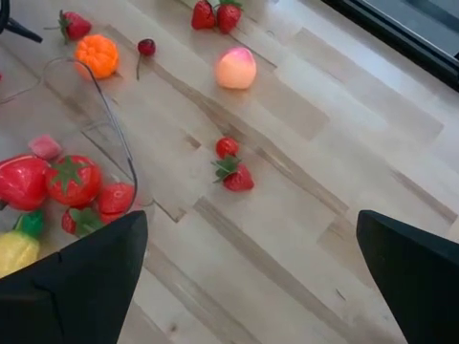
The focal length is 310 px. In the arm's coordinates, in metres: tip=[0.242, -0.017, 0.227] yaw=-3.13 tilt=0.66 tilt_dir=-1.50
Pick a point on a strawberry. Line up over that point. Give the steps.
Strawberry: at (202, 20)
Where the gripper would land: (251, 253)
Error right in the image ≈ -0.060 m
Error up in the image ≈ 0.296 m
Image right, in the arm's axes = (cos(yaw), sin(yaw)) = (cos(-3.13), sin(-3.13)) = (-1.000, -0.012)
Image up, in the arm's axes = (-sin(yaw), cos(yaw)) = (0.012, -1.000)
Move = error right · image right + error up · image up = -0.060 · (-1.000, -0.012) + 0.296 · (0.012, -1.000) = (0.064, -0.295) m
Target = tip + move = (0.242, -0.017) + (0.064, -0.295) = (0.306, -0.312) m
Distance to move = √(0.064² + (-0.295)²) = 0.302 m
Lined up before moving (within 0.02 m)? 0.302 ≥ 0.02, so no
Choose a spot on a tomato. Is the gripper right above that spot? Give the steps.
Tomato: at (75, 173)
Where the gripper would land: (251, 253)
Error right in the image ≈ -0.179 m
Error up in the image ≈ 0.076 m
Image right, in the arm's axes = (cos(yaw), sin(yaw)) = (cos(-3.13), sin(-3.13)) = (-1.000, -0.012)
Image up, in the arm's axes = (-sin(yaw), cos(yaw)) = (0.012, -1.000)
Move = error right · image right + error up · image up = -0.179 · (-1.000, -0.012) + 0.076 · (0.012, -1.000) = (0.180, -0.074) m
Target = tip + move = (0.242, -0.017) + (0.180, -0.074) = (0.422, -0.091) m
Distance to move = √(0.180² + (-0.074)²) = 0.195 m
Lined up (within 0.02 m)? 0.195 ≥ 0.02, so no
